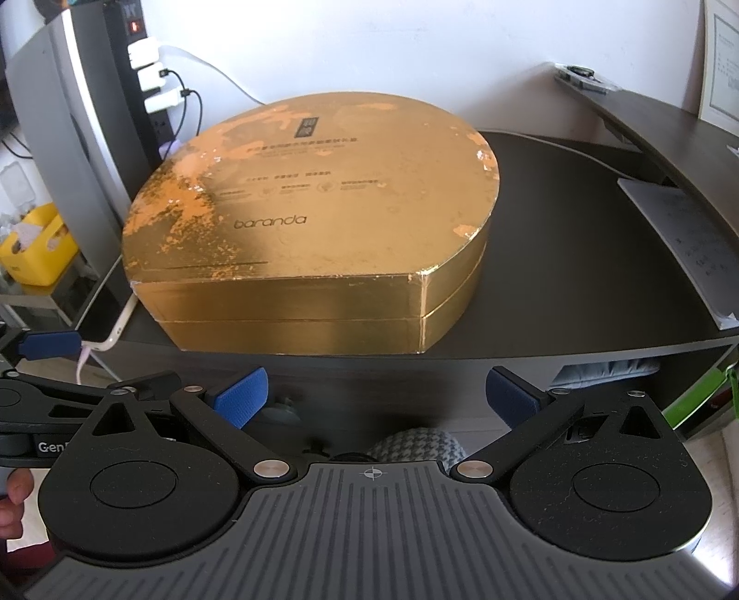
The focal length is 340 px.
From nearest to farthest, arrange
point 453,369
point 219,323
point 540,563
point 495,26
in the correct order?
point 540,563 < point 219,323 < point 453,369 < point 495,26

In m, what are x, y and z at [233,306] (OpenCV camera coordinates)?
(-0.105, 0.011, 0.236)

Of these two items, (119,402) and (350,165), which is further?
(350,165)

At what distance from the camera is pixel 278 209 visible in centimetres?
25.3

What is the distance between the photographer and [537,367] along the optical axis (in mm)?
277

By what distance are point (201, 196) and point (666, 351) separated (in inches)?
18.80

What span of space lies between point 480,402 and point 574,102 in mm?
568

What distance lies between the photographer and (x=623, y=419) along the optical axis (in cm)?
6.4

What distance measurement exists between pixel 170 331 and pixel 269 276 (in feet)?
0.43

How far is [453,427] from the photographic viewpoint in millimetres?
389

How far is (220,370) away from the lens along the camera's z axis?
0.32 meters

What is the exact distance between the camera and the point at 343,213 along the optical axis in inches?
9.62

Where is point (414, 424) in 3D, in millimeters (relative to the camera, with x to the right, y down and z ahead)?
(44, 158, 388)

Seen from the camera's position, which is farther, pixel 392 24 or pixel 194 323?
pixel 392 24

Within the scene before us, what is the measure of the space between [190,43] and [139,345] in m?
0.56

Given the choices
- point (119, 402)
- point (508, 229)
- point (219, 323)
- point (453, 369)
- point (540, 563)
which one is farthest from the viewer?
point (508, 229)

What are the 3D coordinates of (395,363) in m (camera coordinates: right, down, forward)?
(0.014, 0.059, 0.281)

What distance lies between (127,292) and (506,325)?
41.1 centimetres

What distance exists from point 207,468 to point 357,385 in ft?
0.90

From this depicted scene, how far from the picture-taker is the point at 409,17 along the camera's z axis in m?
0.43

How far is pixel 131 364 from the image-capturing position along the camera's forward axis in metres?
0.33

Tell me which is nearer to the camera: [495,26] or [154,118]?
[495,26]

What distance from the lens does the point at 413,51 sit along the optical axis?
0.48 m
